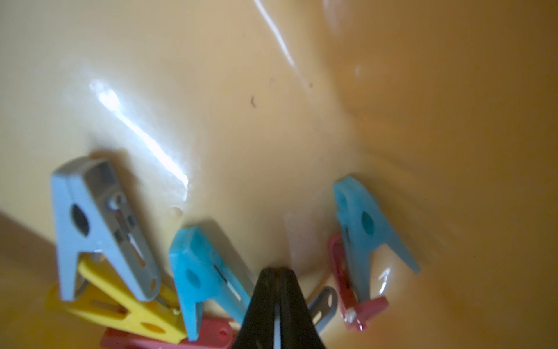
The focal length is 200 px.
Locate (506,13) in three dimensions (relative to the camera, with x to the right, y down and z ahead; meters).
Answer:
(0.078, -0.049, 0.065)

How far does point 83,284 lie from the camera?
0.073 metres

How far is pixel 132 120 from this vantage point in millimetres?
62

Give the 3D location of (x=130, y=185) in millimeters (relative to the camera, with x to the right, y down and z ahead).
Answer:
(-53, 5, 70)

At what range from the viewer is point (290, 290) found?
0.078 metres

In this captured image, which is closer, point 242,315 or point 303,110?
point 303,110

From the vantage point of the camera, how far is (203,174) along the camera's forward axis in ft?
0.237

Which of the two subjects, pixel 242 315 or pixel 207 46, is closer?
pixel 207 46

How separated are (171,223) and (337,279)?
77 mm

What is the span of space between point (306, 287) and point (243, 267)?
35 millimetres

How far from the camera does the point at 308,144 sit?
0.241 feet

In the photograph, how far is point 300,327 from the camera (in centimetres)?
6.2

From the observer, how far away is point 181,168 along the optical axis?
0.230ft

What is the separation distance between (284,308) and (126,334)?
0.077 metres

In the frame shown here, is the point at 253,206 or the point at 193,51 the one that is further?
the point at 253,206

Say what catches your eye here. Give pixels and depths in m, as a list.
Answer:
- teal clothespin [205,272]: 0.074 m

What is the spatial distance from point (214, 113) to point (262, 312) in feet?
0.216

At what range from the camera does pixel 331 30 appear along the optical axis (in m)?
0.061
